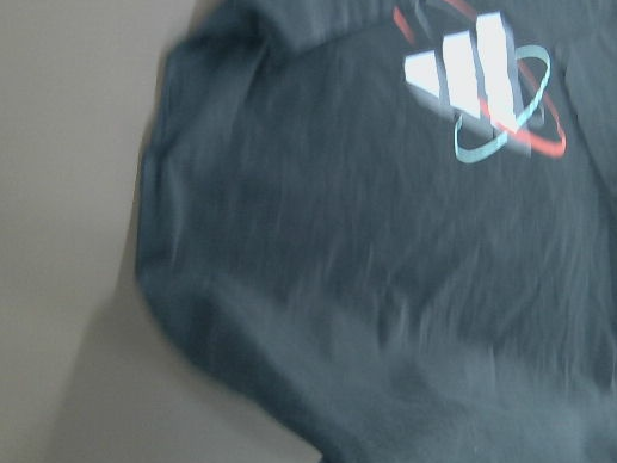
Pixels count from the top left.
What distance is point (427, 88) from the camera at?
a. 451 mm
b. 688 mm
a.
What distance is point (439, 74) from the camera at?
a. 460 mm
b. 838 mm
a.
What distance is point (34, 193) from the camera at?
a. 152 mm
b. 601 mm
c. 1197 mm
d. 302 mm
d.
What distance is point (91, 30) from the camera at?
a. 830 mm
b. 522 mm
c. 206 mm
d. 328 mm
d.
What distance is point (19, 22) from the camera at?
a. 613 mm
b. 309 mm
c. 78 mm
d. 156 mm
b.
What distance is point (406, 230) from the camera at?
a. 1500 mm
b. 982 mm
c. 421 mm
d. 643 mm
c.
